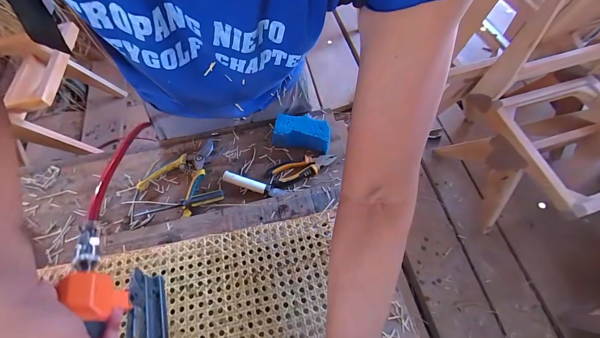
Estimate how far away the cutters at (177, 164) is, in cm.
61.0
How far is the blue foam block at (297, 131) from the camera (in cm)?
62.5
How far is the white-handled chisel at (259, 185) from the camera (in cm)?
58.2
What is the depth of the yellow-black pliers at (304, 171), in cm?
61.2
